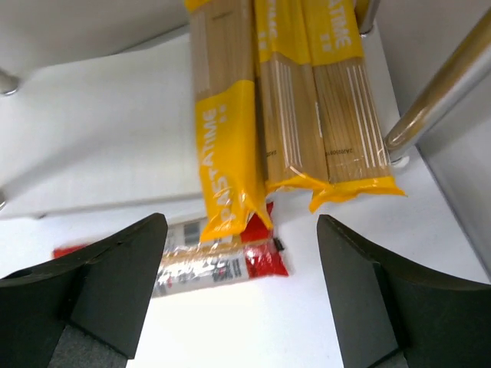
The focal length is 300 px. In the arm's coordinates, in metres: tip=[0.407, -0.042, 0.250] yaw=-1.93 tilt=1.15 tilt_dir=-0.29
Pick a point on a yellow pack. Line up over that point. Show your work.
Yellow pack: pixel (232, 180)
Where the gripper would land: (274, 246)
Gap right in the image: about -0.032 m
Gap up in the image: about 0.056 m
Image right, in the arm's axes = (cos(yaw), sin(yaw)) = (cos(-1.93), sin(-1.93)) = (-0.352, -0.936)
Image up, in the arm's axes = (-sin(yaw), cos(yaw)) = (0.936, -0.352)
Move = gap right * image right + gap up * image up = -0.032 * (-0.352, -0.936) + 0.056 * (0.936, -0.352) = (0.064, 0.010) m
New position = tip + move = (0.407, -0.042) + (0.064, 0.010) = (0.471, -0.032) m
Length of the move = sqrt(0.064^2 + 0.010^2) = 0.065 m
Already lined up (within 0.02 m)? 0.065 >= 0.02, so no
